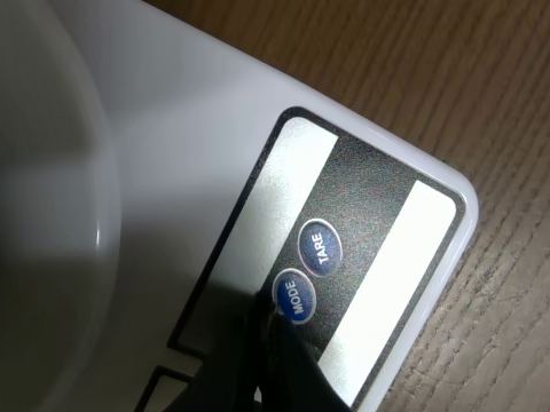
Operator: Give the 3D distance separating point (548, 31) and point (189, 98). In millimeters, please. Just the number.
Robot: 109
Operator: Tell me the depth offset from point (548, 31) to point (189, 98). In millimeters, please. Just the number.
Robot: -26
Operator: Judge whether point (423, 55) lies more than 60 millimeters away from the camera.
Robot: Yes.
